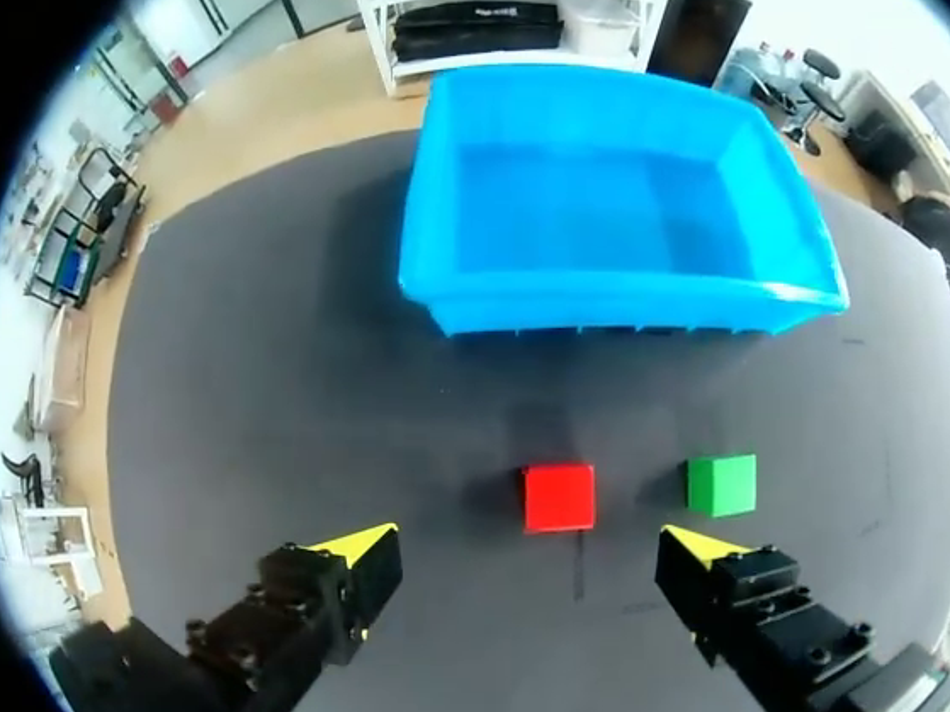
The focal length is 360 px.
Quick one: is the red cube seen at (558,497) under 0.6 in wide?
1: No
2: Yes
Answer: 1
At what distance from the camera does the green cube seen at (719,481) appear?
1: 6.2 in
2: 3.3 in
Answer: 1
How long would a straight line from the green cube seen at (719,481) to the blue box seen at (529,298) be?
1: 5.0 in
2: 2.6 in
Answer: 1
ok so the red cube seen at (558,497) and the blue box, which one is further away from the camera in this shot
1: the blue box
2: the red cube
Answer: 2
